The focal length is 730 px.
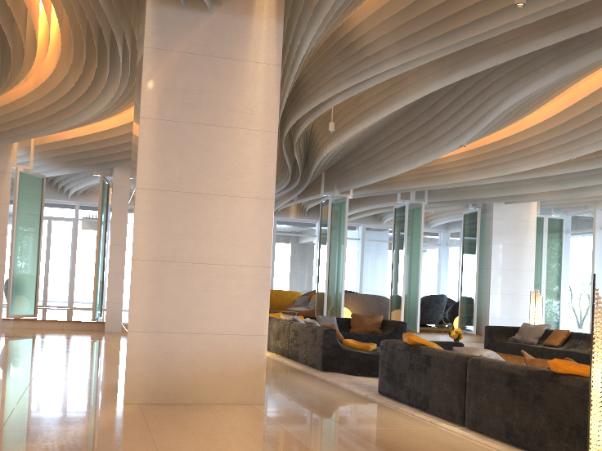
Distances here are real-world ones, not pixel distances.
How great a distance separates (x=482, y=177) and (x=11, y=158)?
979 centimetres

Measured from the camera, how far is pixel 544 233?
62.6 ft

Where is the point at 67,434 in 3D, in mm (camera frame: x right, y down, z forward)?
(-1578, 1411, 4834)

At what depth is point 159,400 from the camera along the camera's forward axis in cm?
627

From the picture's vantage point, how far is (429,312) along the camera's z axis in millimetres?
21159

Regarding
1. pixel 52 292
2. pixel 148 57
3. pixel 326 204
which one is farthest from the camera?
pixel 52 292

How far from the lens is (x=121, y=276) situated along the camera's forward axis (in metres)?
15.6

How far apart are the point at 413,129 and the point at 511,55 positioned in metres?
4.74

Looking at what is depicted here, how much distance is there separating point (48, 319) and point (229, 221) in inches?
403

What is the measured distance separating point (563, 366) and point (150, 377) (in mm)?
3456

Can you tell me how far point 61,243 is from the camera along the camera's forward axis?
22580 mm

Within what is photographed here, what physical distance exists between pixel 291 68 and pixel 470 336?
1129 centimetres

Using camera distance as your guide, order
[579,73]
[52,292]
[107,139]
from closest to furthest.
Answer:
[579,73] < [107,139] < [52,292]

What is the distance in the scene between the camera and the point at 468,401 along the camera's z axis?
566cm

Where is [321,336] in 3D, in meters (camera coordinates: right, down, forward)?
(0.26, 1.46, 9.45)

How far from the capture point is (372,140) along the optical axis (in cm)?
1403

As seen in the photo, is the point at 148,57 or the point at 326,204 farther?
the point at 326,204

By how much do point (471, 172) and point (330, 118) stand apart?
4.17 meters

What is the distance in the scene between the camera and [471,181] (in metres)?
15.5

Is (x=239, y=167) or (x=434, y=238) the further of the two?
(x=434, y=238)

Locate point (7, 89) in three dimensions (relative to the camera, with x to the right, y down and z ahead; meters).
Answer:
(-4.52, -2.09, 11.34)

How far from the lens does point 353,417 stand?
6.07 m

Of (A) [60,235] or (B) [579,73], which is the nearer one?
(B) [579,73]
